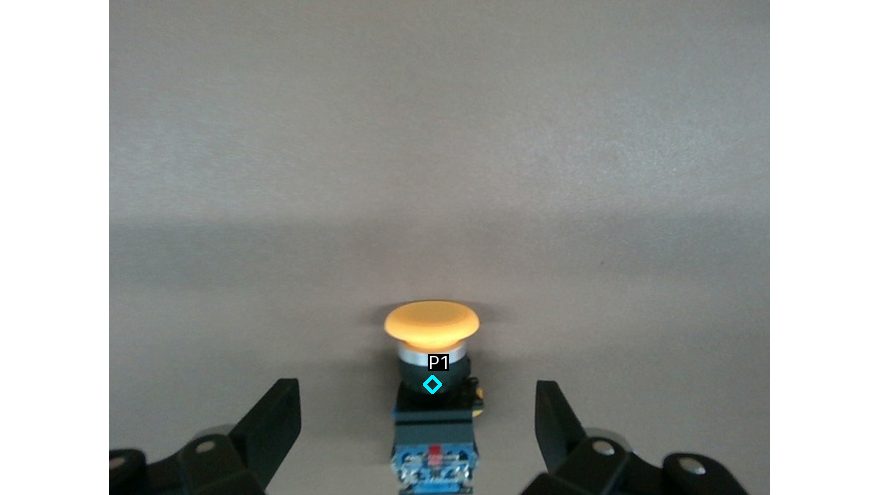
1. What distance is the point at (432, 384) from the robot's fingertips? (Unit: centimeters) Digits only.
1.1
